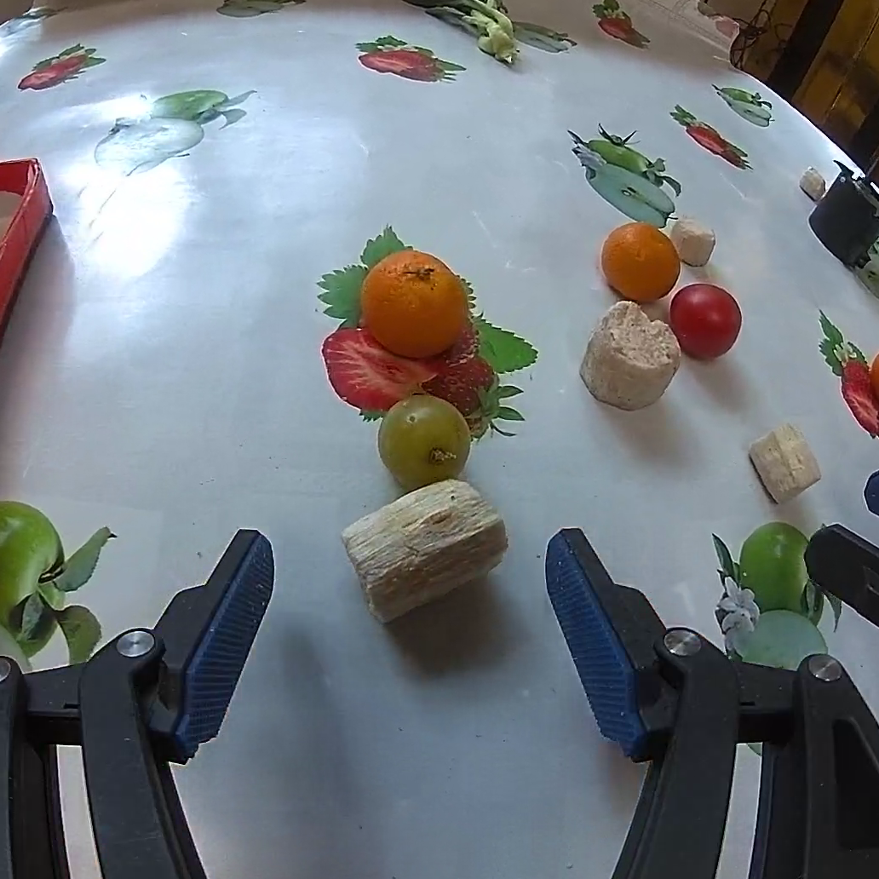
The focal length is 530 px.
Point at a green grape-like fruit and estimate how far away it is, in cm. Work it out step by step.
Pixel: (423, 440)
Edges: (378, 452), (468, 425)
Apparent size = √((468 - 378)² + (452 - 425)²) = 94 px
Physical size ≈ 2.5 cm
Depth = focal length × physical size / apparent size = 530 × 2.5 / 94 = 14.1 cm
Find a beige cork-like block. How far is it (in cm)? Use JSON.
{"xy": [426, 548], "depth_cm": 11.7}
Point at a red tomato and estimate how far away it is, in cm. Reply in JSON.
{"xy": [705, 320], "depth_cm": 18.9}
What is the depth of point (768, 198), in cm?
32.1
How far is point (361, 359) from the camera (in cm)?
17.5
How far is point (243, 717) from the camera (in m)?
0.11
